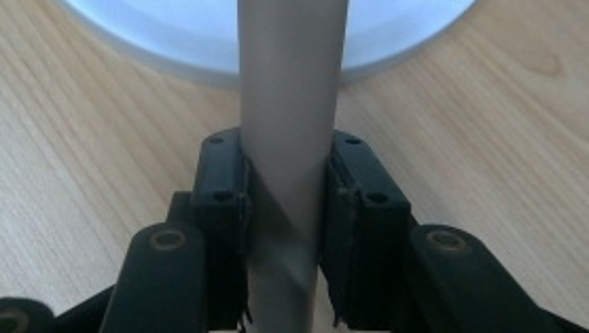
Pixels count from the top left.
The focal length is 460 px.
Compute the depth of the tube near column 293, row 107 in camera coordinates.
approx. 78 mm
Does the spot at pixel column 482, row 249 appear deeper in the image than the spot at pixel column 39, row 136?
no
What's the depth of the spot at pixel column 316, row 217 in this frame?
approx. 92 mm
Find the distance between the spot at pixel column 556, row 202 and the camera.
approx. 174 mm
